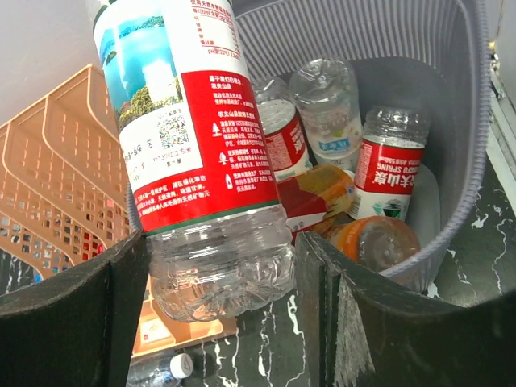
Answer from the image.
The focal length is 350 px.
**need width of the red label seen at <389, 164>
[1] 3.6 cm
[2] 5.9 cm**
[2]

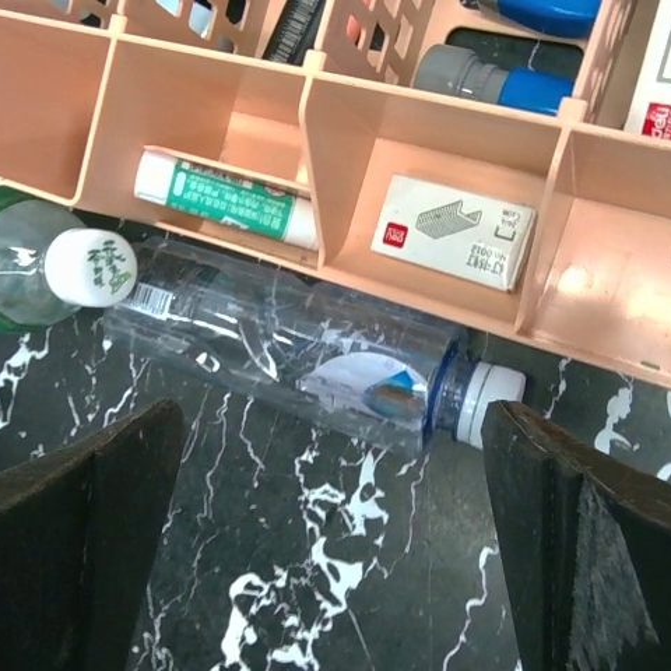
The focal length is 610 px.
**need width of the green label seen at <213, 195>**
1.9 cm

